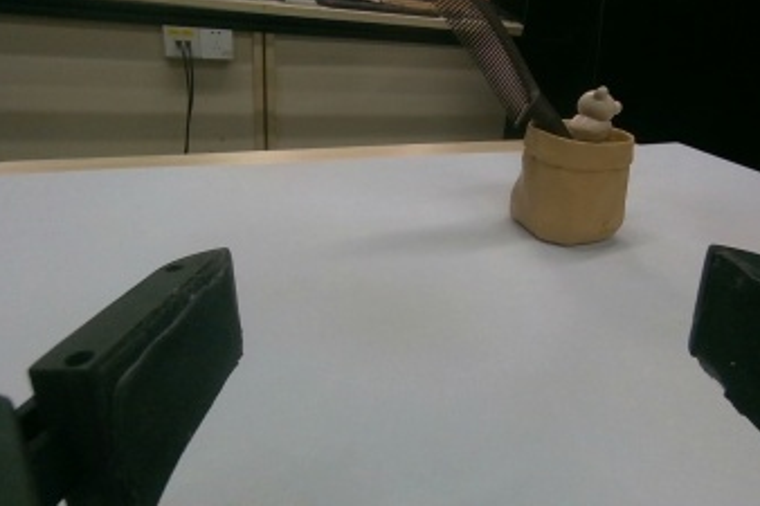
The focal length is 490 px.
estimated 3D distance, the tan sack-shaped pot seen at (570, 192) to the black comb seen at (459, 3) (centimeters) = 14.3
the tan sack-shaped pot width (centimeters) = 7.6
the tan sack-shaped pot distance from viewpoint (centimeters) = 33.7
